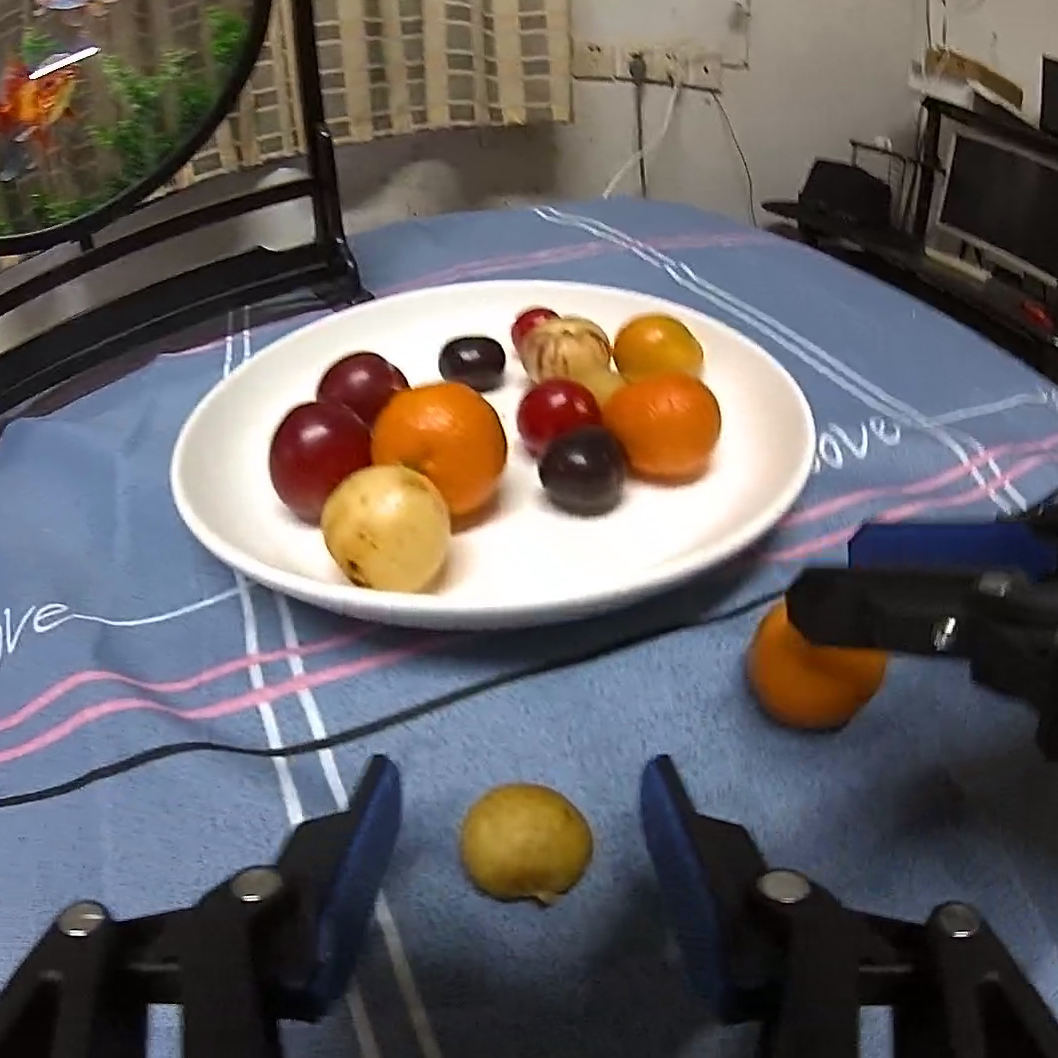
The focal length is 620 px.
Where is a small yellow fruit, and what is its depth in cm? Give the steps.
Location: (526, 839)
Edge pixels: (459, 837), (593, 849)
Span in the image = sqrt((593 - 459)**2 + (849 - 837)**2) = 135 px
True span ~ 2.9 cm
Distance from the camera = focal length * true span / span in the image = 620 * 2.9 / 135 = 13.3 cm
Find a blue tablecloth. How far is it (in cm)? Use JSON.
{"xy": [19, 777], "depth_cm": 14.7}
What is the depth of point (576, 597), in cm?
14.6
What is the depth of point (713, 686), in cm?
16.6
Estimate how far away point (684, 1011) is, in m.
0.110
